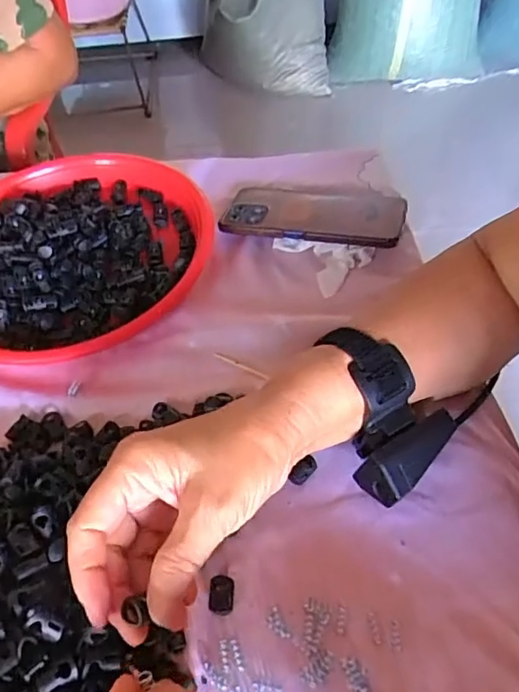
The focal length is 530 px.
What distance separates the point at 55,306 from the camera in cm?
43.9

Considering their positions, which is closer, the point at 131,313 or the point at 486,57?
the point at 131,313

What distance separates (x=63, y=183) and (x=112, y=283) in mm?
170

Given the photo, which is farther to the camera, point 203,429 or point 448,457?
point 448,457

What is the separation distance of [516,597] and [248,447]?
0.184 metres

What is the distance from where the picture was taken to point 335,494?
0.350 m

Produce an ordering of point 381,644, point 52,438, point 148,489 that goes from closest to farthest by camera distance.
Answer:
point 148,489
point 381,644
point 52,438

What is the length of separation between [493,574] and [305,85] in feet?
5.143

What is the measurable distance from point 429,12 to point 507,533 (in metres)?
1.482

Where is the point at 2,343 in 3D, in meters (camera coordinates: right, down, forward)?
(-0.207, -0.002, 0.426)

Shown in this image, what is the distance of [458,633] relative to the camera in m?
0.300

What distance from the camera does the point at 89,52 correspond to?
1.809 m

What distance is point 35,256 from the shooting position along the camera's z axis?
44.5 cm

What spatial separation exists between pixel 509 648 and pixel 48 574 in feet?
0.835

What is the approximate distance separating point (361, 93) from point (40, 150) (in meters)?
1.136

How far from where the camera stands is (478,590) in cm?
31.3

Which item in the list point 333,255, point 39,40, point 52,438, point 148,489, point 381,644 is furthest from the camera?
point 39,40

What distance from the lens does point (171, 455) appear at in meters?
0.262

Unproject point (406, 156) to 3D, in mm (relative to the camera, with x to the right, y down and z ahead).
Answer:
(467, -604, 1698)

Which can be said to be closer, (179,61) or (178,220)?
(178,220)

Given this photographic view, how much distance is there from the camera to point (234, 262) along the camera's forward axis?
47.7 centimetres

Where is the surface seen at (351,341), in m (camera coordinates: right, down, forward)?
(0.056, -0.003, 0.324)

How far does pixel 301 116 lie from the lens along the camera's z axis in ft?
5.408
